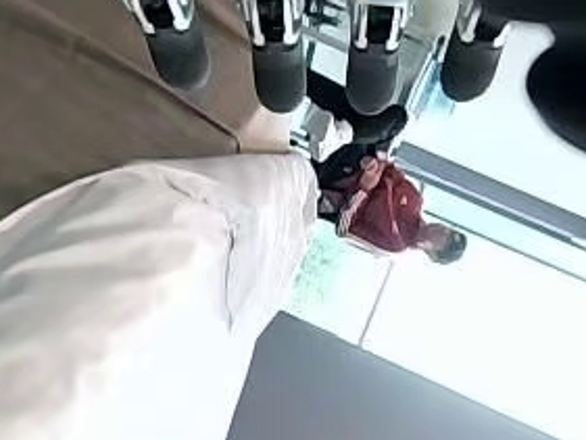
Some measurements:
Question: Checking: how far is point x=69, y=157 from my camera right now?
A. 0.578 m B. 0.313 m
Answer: A

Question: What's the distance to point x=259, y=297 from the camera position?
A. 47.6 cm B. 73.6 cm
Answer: B

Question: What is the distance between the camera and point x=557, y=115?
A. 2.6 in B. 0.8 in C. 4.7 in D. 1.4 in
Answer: A

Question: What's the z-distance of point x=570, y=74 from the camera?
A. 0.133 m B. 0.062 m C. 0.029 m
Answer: B

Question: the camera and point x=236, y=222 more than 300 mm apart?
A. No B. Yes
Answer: B

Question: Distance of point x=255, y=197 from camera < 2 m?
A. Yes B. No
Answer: A

